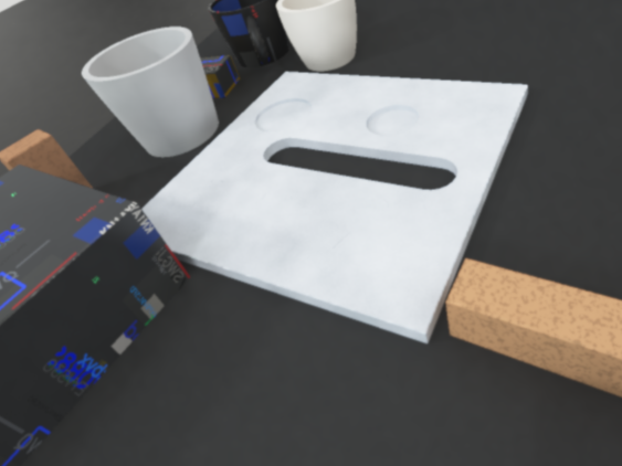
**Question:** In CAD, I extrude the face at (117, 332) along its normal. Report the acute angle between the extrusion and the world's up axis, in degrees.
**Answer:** 90°

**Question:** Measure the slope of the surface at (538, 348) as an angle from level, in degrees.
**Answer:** 90°

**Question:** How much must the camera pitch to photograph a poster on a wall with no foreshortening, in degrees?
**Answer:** 44°

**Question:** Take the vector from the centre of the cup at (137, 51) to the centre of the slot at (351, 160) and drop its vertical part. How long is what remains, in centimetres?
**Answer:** 17.8 cm

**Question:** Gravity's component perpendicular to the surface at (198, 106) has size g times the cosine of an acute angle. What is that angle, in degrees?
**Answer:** 82°

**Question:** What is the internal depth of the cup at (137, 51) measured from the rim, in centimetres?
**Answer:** 6.9 cm

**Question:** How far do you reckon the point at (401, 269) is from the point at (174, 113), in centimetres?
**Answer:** 22.3 cm

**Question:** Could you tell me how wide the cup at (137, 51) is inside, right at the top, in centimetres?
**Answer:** 7.6 cm

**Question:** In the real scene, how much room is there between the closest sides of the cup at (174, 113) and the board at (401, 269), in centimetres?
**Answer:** 1.7 cm

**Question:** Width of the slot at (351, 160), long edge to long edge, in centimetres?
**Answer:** 3.1 cm

